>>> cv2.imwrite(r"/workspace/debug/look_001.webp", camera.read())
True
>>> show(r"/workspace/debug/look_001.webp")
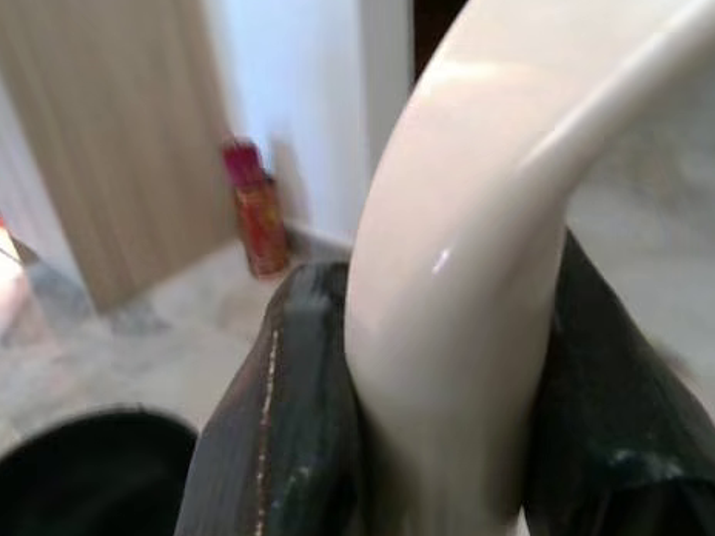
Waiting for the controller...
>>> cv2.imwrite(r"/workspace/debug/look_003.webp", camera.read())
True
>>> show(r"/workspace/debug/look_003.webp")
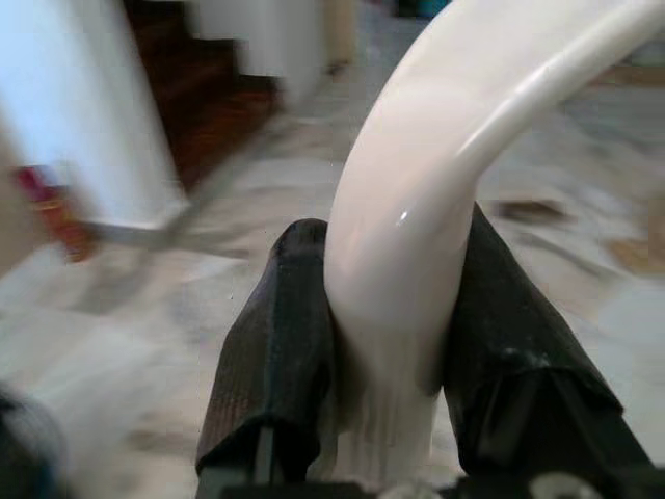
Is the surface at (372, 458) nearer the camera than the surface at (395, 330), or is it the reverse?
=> The surface at (395, 330)
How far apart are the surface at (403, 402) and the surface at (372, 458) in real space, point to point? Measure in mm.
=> 17 mm
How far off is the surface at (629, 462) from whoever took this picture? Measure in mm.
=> 67 mm
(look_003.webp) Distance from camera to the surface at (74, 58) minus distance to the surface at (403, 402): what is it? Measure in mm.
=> 886 mm
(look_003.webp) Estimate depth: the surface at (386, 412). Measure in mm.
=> 73 mm
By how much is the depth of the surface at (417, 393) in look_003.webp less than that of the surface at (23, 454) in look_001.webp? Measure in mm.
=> 663 mm
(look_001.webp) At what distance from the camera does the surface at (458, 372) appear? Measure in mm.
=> 57 mm
